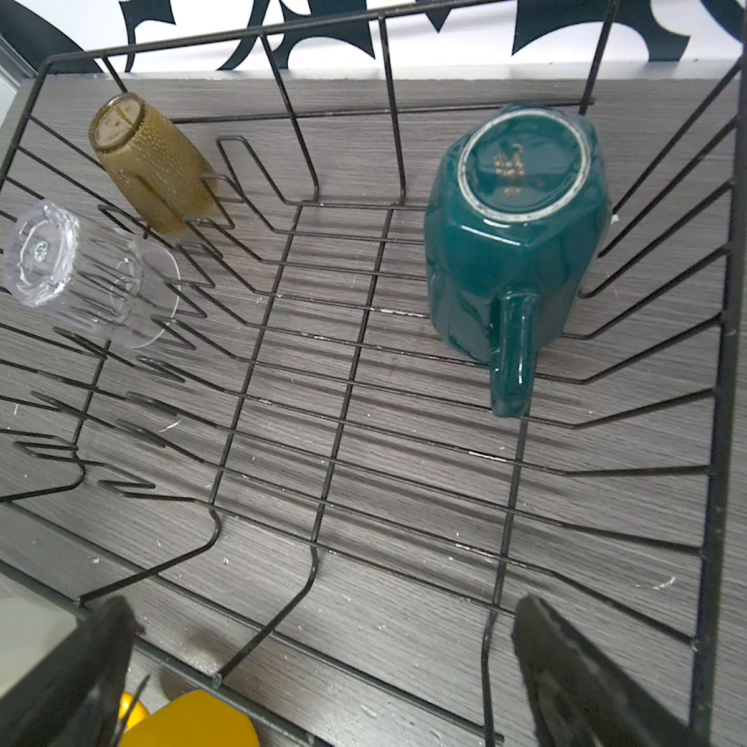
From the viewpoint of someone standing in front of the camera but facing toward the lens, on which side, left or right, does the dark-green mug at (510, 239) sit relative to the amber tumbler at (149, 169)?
Left.

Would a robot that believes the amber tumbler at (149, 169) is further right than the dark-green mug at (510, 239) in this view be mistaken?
Yes.

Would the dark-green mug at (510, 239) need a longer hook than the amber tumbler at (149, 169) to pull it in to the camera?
No.

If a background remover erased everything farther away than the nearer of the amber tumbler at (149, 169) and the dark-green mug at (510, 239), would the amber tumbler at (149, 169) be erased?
Yes.

